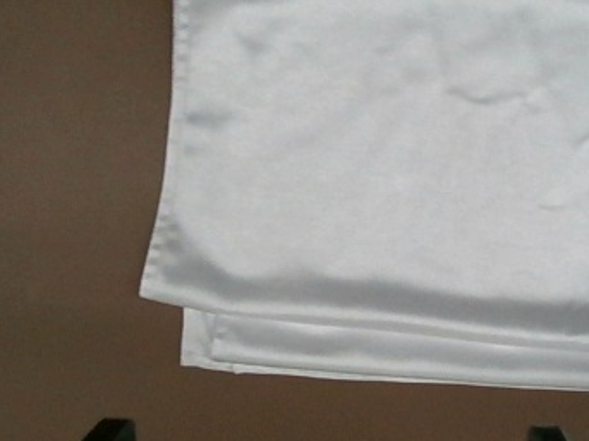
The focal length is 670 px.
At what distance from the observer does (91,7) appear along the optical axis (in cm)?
57.5

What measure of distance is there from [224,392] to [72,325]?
0.138 m

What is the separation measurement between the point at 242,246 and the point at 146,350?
119 mm

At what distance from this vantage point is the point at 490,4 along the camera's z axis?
1.718 ft

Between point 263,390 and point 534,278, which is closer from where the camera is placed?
point 534,278

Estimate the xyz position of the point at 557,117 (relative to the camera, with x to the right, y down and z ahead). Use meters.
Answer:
(0.213, -0.084, 0.519)

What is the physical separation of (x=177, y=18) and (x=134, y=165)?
126 mm

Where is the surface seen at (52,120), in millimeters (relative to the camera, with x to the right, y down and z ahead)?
(-200, -84, 580)

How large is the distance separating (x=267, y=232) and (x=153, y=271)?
0.095 metres

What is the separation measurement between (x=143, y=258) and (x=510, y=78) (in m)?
0.337

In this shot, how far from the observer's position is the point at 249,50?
21.70 inches

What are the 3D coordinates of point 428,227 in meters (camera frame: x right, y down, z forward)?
(0.109, 0.006, 0.533)

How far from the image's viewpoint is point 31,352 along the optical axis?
583 millimetres

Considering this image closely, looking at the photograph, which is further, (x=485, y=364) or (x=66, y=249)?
(x=66, y=249)

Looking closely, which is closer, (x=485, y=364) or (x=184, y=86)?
(x=485, y=364)

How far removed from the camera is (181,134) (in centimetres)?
56.3

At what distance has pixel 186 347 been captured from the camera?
0.563 metres

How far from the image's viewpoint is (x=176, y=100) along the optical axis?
0.563 metres

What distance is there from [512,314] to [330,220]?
0.165 m

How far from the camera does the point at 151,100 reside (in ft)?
1.863

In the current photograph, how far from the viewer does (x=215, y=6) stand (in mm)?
548
